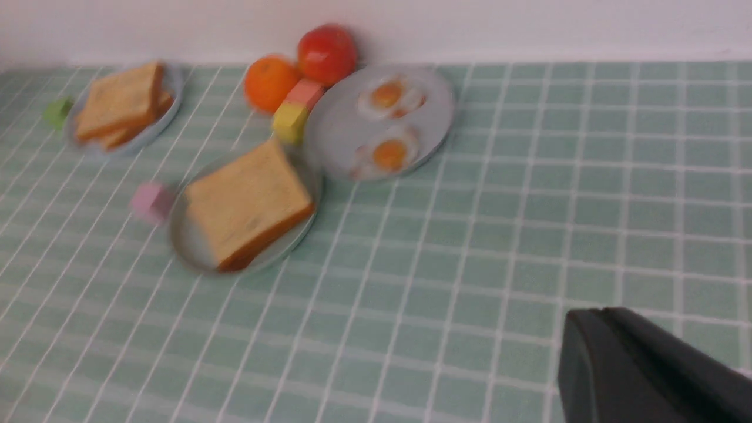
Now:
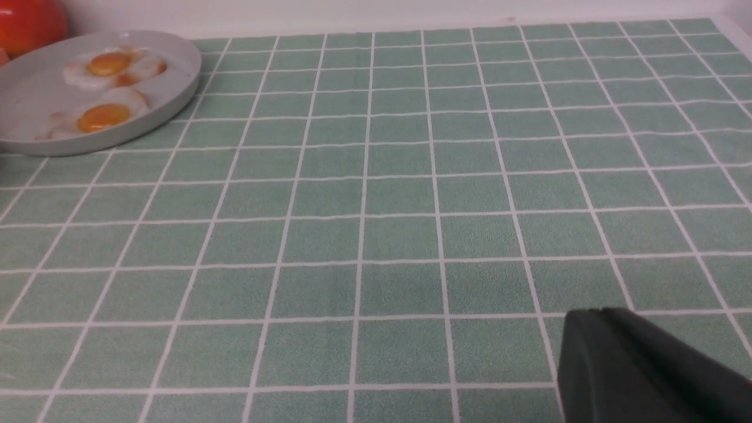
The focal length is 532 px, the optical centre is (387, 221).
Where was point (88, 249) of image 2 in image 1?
[393, 262]
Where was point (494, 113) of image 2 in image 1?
[691, 170]
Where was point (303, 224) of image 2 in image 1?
[527, 262]
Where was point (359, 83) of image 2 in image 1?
[575, 123]
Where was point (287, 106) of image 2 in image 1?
[517, 146]
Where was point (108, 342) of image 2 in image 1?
[414, 330]
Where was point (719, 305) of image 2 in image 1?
out of view
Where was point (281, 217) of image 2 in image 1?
[512, 254]
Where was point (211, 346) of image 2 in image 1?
[471, 344]
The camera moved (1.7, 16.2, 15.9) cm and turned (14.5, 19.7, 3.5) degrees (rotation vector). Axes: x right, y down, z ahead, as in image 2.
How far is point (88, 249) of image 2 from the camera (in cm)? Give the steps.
Match in image 1: (393, 262)
Lens distortion: small
With the camera's turn undone = (393, 262) rotated by (-14.5, -19.7, -3.5) degrees = (205, 417)
Shift in y = 417 - 249 = 168 px
Pixels from centre = 417 - 221 = 196 px
Depth = (focal length · move down - pixels from centre · move ahead) / shift = (532 · 16.2 - 196 · 15.9) / 168 = (8618.4 - 3116.4) / 168 = 5502 / 168 = 32.8 cm
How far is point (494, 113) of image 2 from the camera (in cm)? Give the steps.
Match in image 1: (691, 170)
Lens distortion: small
With the camera's turn undone = (691, 170) rotated by (-14.5, -19.7, -3.5) degrees = (482, 293)
Shift in y = 293 - 113 = 180 px
Pixels from centre = 293 - 221 = 72 px
Depth = (focal length · move down - pixels from centre · move ahead) / shift = (532 · 16.2 - 72 · 15.9) / 180 = (8618.4 - 1144.8) / 180 = 7473.6 / 180 = 41.5 cm
